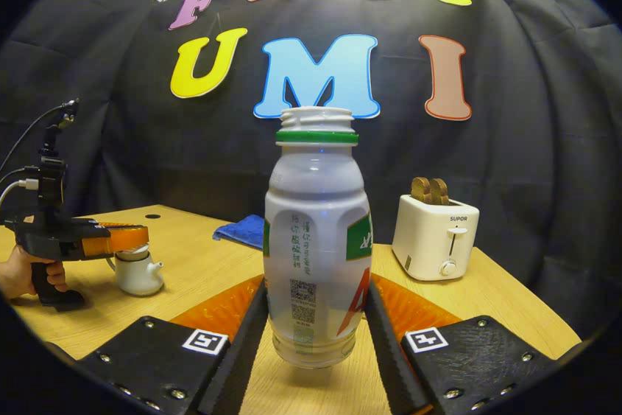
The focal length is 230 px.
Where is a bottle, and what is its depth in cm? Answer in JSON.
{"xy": [317, 215], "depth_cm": 9.2}
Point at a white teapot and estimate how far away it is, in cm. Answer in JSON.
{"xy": [138, 270], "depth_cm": 23.9}
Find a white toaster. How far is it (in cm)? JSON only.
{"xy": [435, 228], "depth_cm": 36.1}
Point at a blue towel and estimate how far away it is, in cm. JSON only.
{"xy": [245, 231], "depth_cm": 55.3}
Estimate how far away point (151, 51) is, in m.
0.764
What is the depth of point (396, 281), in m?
0.392
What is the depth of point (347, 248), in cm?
9.8
